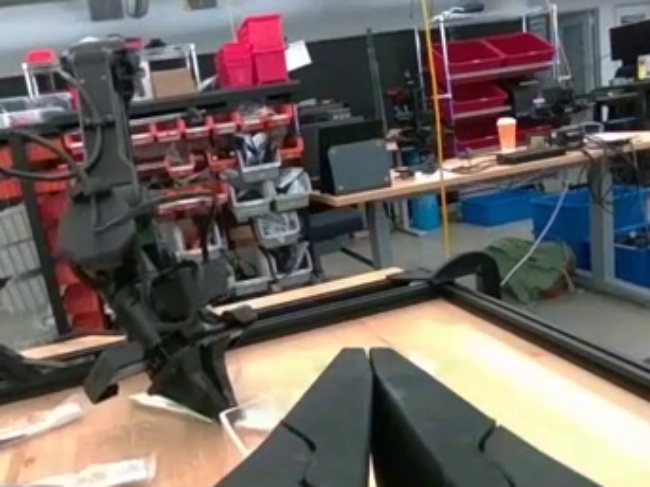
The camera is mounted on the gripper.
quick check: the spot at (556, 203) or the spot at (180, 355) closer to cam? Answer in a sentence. It looks like the spot at (180, 355) is nearer.
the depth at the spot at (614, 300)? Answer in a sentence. It's about 297 cm away.
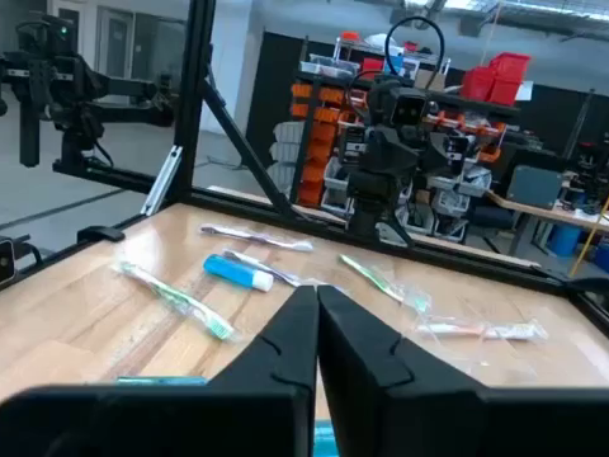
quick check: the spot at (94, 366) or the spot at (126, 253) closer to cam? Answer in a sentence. It looks like the spot at (94, 366) is nearer.
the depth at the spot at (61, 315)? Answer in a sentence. It's about 38 cm away.
